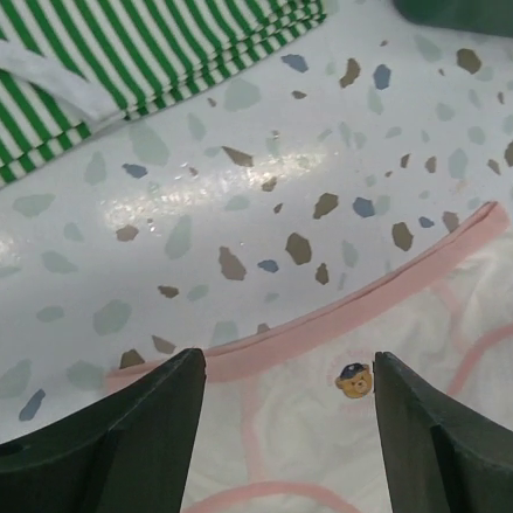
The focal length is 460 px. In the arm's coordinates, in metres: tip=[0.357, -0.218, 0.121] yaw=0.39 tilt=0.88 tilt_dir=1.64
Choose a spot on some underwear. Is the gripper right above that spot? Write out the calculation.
Underwear: at (286, 482)
Spot straight below the gripper: (224, 325)
Offset right in the image ≈ 0.038 m
Offset up in the image ≈ -0.095 m
Image right, in the arm's axes = (cos(yaw), sin(yaw)) = (cos(0.39), sin(0.39)) = (0.925, 0.380)
Image up, in the arm's axes = (-sin(yaw), cos(yaw)) = (-0.380, 0.925)
Move = offset right × image right + offset up × image up = 0.038 × (0.925, 0.380) + (-0.095) × (-0.380, 0.925) = (0.071, -0.073) m
New position = tip + move = (0.357, -0.218) + (0.071, -0.073) = (0.428, -0.291) m
Length of the move = √(0.071² + (-0.073)²) = 0.102 m
Lined up (within 0.02 m)? 0.102 ≥ 0.02, so no
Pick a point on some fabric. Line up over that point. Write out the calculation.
Fabric: at (144, 55)
Spot straight below the gripper: (224, 325)
Offset right in the image ≈ -0.042 m
Offset up in the image ≈ 0.130 m
Image right, in the arm's axes = (cos(yaw), sin(yaw)) = (cos(0.39), sin(0.39)) = (0.925, 0.380)
Image up, in the arm's axes = (-sin(yaw), cos(yaw)) = (-0.380, 0.925)
Move = offset right × image right + offset up × image up = -0.042 × (0.925, 0.380) + 0.130 × (-0.380, 0.925) = (-0.088, 0.104) m
New position = tip + move = (0.357, -0.218) + (-0.088, 0.104) = (0.269, -0.114) m
Length of the move = √((-0.088)² + 0.104²) = 0.136 m
Already lined up (within 0.02 m)? 0.136 ≥ 0.02, so no
